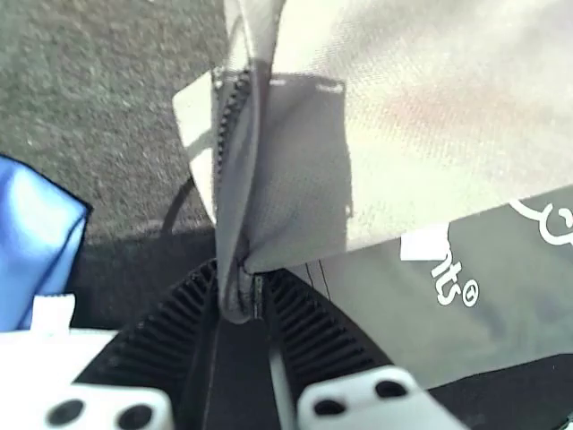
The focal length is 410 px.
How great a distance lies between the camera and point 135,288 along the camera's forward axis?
187mm

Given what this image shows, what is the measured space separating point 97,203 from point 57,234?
18mm

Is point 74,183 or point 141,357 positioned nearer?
point 141,357

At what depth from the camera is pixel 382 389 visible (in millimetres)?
79

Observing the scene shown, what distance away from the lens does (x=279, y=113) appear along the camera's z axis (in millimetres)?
128

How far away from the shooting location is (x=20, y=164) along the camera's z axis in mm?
149

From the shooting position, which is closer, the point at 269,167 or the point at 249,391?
the point at 269,167

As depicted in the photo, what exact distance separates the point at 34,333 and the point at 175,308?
9.6cm

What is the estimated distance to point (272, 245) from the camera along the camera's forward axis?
0.13 metres

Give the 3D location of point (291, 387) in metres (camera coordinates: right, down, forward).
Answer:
(0.003, 0.035, 0.081)

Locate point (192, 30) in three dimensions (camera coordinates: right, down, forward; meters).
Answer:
(-0.028, -0.059, 0.134)

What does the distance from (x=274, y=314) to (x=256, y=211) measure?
35 millimetres

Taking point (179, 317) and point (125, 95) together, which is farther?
point (125, 95)

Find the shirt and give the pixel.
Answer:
(430, 107)

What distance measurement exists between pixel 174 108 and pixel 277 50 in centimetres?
4.5

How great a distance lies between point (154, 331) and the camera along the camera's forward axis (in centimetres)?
9.5

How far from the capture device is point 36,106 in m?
0.14

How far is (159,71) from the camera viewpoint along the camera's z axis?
0.460 feet
